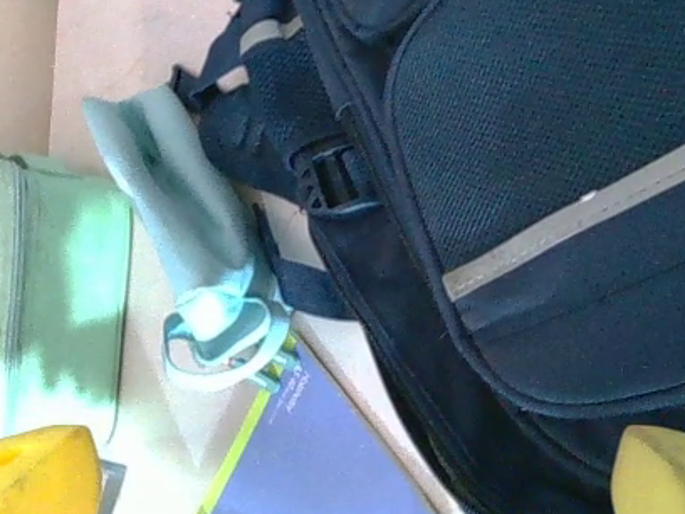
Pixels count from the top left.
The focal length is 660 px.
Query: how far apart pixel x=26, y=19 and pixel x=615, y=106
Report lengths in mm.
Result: ~708 millimeters
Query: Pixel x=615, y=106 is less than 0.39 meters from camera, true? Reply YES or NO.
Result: YES
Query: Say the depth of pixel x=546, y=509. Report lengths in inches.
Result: ~7.9 inches
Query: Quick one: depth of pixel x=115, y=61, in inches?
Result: ~22.5 inches
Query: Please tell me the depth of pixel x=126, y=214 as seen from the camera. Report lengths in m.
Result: ~0.526 meters
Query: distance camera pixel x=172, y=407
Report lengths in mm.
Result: ~471 millimeters
